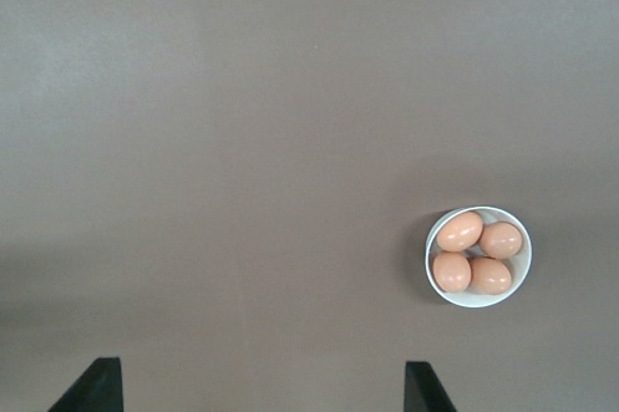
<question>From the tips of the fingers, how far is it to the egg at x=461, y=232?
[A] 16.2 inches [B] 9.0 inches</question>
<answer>A</answer>
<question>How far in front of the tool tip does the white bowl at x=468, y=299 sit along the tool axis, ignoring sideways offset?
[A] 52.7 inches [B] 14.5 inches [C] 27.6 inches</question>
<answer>B</answer>
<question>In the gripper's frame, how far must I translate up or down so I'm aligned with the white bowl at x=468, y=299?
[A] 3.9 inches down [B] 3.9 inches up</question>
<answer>A</answer>
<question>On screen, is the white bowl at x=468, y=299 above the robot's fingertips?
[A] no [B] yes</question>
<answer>B</answer>
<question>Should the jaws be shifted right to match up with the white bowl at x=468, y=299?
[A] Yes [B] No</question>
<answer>A</answer>
